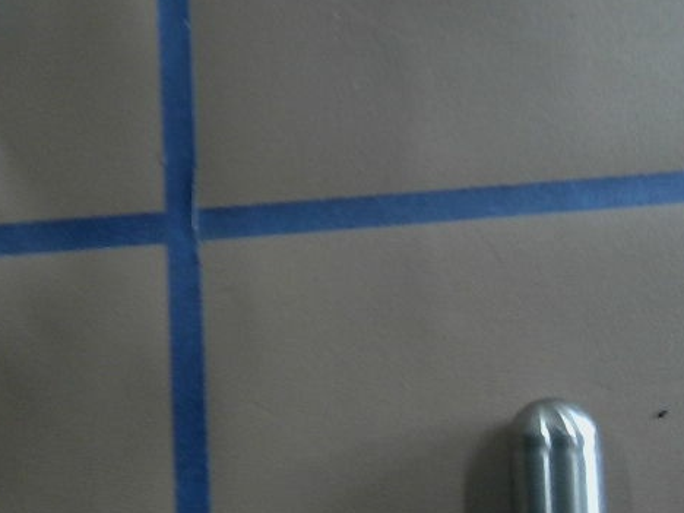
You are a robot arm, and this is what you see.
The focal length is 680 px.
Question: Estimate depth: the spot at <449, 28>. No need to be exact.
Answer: Looks like 0.21 m.

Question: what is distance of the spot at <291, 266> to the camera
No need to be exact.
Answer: Estimated at 0.20 m.

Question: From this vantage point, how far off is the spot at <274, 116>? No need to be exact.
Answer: Looks like 0.21 m.

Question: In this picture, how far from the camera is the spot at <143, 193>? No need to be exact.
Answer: It's roughly 0.21 m from the lens.

